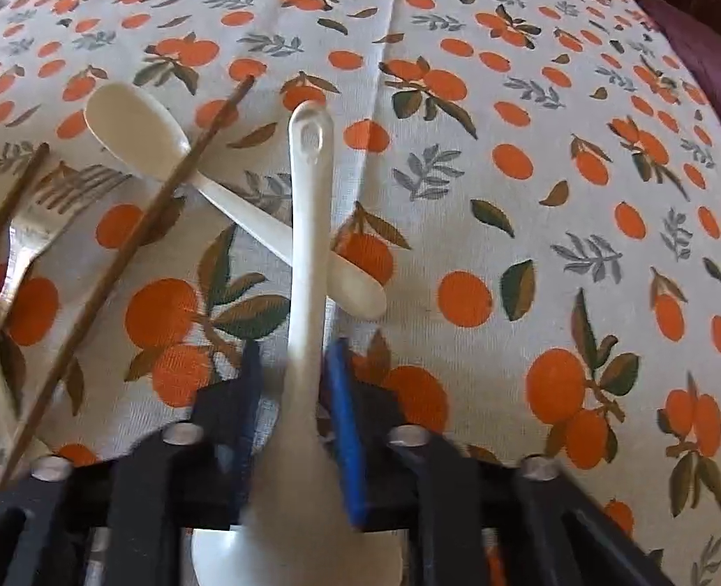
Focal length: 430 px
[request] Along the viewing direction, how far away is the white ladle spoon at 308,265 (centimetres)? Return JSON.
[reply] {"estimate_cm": 12.1}
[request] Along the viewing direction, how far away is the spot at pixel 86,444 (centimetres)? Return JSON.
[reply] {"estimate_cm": 10.9}
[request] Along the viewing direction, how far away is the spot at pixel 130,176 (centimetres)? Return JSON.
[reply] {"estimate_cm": 15.7}
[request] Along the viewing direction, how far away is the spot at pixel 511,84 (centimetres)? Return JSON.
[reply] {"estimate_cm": 21.5}
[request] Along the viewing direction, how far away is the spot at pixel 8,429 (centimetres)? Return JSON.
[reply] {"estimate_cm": 10.5}
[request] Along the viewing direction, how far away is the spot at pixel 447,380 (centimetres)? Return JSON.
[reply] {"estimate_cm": 13.6}
